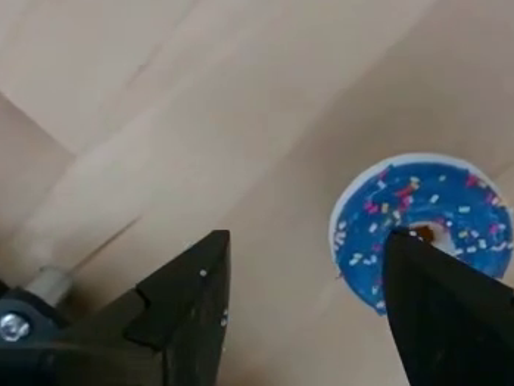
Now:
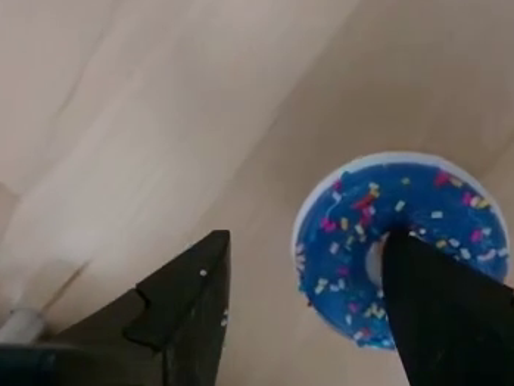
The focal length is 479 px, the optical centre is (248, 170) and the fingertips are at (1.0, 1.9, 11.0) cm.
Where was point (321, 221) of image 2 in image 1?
[365, 204]
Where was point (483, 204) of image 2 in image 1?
[501, 203]
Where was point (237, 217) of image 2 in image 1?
[277, 199]
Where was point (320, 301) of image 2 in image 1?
[351, 272]
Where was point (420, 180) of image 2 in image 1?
[454, 179]
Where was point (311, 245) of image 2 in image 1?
[352, 224]
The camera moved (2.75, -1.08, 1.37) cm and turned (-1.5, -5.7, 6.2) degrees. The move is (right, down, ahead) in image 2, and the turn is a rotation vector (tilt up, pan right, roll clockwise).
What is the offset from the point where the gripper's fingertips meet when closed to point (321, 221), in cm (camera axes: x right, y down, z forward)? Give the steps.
Same point in image 1: (365, 204)
Lens distortion: small
Corrected for the turn = (365, 204) rotated by (1.5, 5.7, -6.2) degrees = (419, 176)
Shift in x = 419 - 321 = 98 px
Pixels from centre = 419 - 248 = 171 px
Depth = (focal length · move right - pixels from centre · move ahead) / shift = (479 · 2.75 - 171 · 1.37) / 98 = (1317.25 - 234.27) / 98 = 1082.98 / 98 = 11.1 cm
Right of the camera = (x - centre x) · depth / focal length = (321 - 248) · 11.1 / 479 = 1.7 cm
Down from the camera = (y - centre y) · depth / focal length = (221 - 170) · 11.1 / 479 = 1.2 cm
From the fingertips = (right, down, depth) - fingertips = (1.7, 1.2, 11.1) - (1.0, 1.9, 11.0) = (0.7, -0.7, 0.1) cm
Is that point where the fingertips would close? yes
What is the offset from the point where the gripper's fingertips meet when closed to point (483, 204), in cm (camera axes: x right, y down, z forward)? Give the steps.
Same point in image 1: (501, 203)
Lens distortion: small
Corrected for the turn = (501, 203) rotated by (1.5, 5.7, -6.2) degrees = (567, 160)
Shift in x = 567 - 483 = 84 px
Pixels from centre = 567 - 248 = 319 px
Depth = (focal length · move right - pixels from centre · move ahead) / shift = (479 · 2.75 - 319 · 1.37) / 84 = (1317.25 - 437.03) / 84 = 880.22 / 84 = 10.5 cm
Right of the camera = (x - centre x) · depth / focal length = (483 - 248) · 10.5 / 479 = 5.2 cm
Down from the camera = (y - centre y) · depth / focal length = (204 - 170) · 10.5 / 479 = 0.7 cm
From the fingertips = (right, down, depth) - fingertips = (5.2, 0.7, 10.5) - (1.0, 1.9, 11.0) = (4.2, -1.2, -0.5) cm
Is that point where the fingertips would close? maybe
